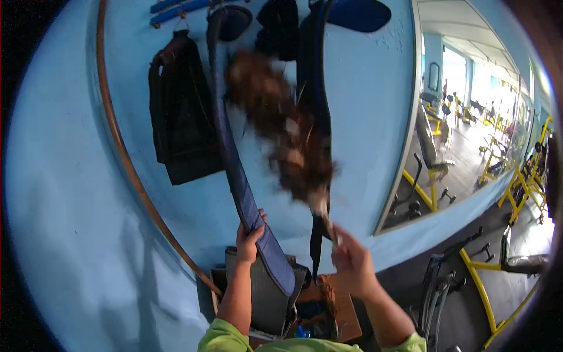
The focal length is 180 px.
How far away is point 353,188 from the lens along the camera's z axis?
61.2 cm

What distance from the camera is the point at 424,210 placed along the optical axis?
1.60m

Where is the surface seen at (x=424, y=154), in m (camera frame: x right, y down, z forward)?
(1.612, -0.266, 1.577)

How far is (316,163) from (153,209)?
20.19 inches

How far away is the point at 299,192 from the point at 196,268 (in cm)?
62.4

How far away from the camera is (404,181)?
5.855 ft

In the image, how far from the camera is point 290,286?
50.8 cm

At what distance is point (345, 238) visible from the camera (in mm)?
271

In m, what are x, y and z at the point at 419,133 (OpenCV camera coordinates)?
(1.557, -0.507, 1.582)

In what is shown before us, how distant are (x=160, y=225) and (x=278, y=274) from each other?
0.41 m

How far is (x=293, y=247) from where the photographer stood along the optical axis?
0.76m

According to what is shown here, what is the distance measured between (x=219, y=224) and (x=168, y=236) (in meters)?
0.20

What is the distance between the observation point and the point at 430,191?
1.57m

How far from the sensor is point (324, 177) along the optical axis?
0.932 feet

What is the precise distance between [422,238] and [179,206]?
1670mm

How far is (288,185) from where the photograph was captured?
286 mm

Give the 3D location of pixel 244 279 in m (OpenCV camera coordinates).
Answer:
(-0.092, 0.245, 0.381)
